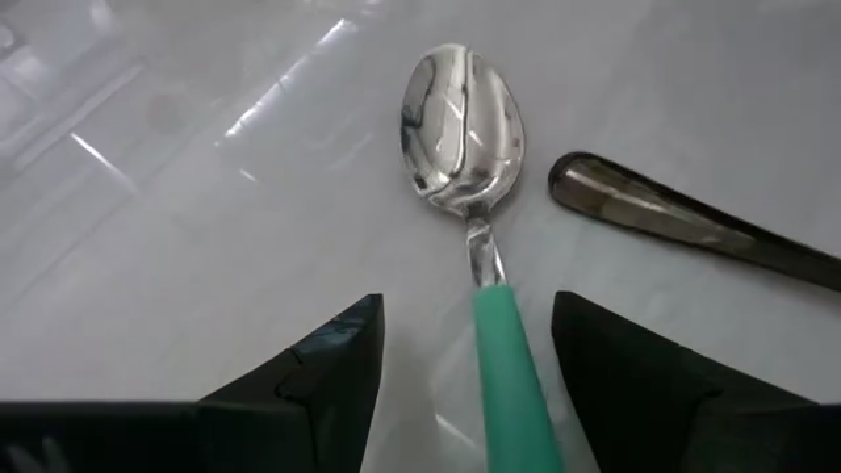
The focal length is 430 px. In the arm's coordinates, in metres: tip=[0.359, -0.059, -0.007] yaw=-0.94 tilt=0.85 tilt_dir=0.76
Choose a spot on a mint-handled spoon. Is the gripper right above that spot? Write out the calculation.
Mint-handled spoon: at (463, 138)
Spot straight below the gripper: (463, 314)
Gap right in the picture ≈ 0.003 m
Gap up in the picture ≈ 0.048 m
Picture right, in the arm's axes = (cos(yaw), sin(yaw)) = (cos(-0.94), sin(-0.94)) = (0.590, -0.808)
Picture up, in the arm's axes = (-sin(yaw), cos(yaw)) = (0.808, 0.590)
Move = gap right * picture right + gap up * picture up = 0.003 * (0.590, -0.808) + 0.048 * (0.808, 0.590) = (0.041, 0.026) m
New position = tip + move = (0.359, -0.059) + (0.041, 0.026) = (0.400, -0.033) m
Length of the move = sqrt(0.041^2 + 0.026^2) = 0.049 m
Lined up (within 0.02 m)? 0.049 >= 0.02, so no
